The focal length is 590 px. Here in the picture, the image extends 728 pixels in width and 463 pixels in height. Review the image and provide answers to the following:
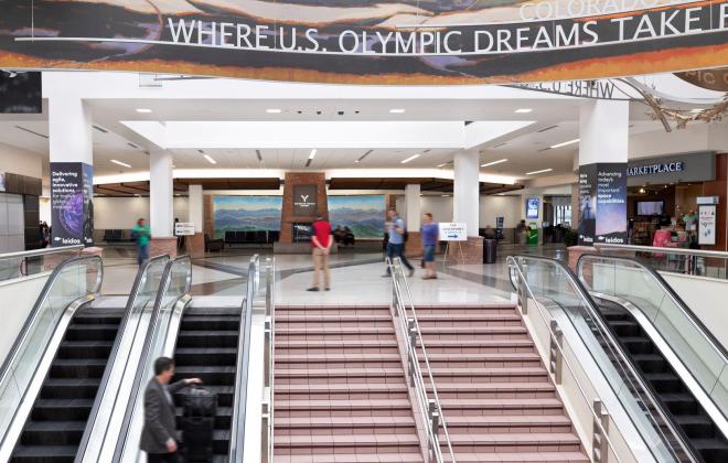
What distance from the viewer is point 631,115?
12.1m

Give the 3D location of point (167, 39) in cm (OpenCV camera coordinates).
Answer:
(-246, -240, 741)

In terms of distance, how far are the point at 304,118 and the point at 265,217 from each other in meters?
19.9

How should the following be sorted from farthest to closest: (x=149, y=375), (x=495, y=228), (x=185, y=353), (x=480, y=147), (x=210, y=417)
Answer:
(x=495, y=228) > (x=480, y=147) > (x=185, y=353) > (x=149, y=375) > (x=210, y=417)

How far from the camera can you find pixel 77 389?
731cm

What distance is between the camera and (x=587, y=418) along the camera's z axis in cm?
707

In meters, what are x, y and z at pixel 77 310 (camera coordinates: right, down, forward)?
(-4.20, 1.16, 8.70)

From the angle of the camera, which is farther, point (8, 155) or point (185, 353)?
point (8, 155)

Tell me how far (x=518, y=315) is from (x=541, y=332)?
74 cm

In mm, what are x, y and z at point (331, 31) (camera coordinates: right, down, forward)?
(-428, -2633, 7801)

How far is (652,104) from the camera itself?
8.40m

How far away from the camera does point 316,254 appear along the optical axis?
11086 mm

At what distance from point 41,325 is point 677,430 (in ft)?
23.7

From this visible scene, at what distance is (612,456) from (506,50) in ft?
16.7

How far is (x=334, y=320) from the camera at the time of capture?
30.2 ft

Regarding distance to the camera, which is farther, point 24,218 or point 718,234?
point 24,218

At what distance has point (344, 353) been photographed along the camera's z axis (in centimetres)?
859

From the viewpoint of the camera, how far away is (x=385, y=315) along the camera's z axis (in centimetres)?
941

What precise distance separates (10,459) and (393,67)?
634 centimetres

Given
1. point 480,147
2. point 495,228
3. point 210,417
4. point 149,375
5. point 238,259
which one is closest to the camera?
point 210,417

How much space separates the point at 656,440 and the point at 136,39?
7.48 m

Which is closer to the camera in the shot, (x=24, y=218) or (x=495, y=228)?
(x=24, y=218)

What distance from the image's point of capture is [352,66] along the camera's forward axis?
25.6 ft
